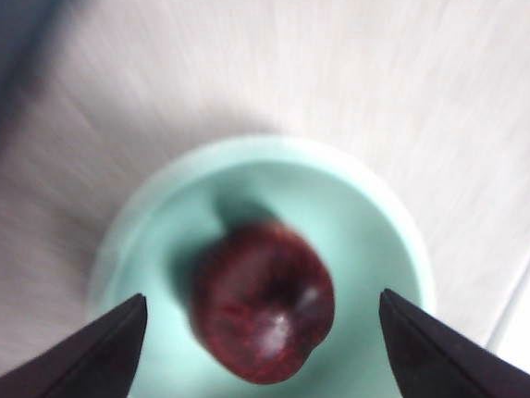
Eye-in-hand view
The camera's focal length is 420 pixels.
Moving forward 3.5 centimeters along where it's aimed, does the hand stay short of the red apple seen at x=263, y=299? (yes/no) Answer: no
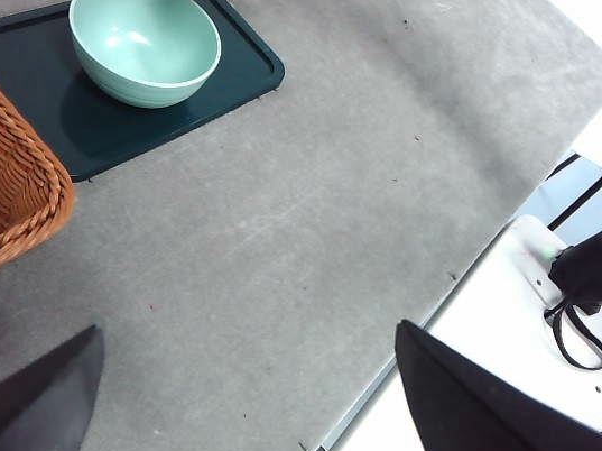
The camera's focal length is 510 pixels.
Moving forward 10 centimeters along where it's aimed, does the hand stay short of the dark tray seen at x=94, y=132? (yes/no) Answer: yes
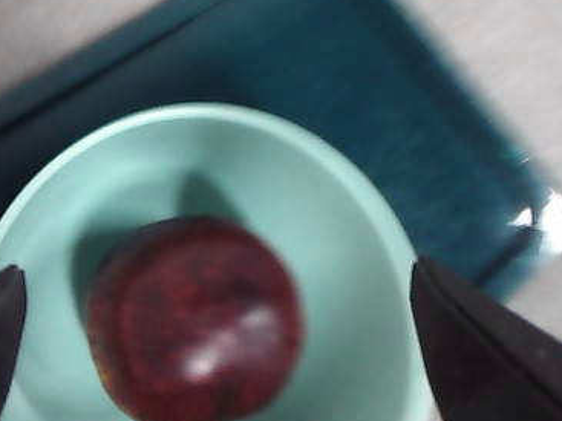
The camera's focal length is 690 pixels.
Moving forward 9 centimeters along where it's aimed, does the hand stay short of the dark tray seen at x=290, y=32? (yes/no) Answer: yes
